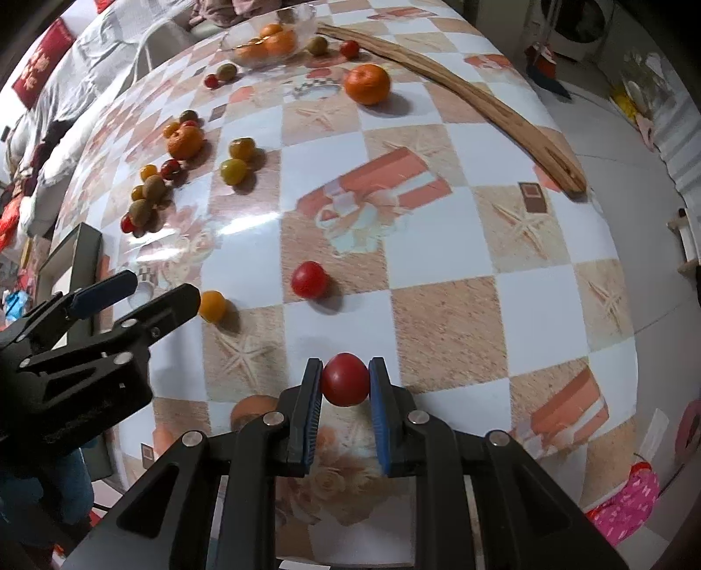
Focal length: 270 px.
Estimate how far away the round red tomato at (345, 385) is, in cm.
11.3
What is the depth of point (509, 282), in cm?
14.3
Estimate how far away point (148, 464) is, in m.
0.160
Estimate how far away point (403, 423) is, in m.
0.072
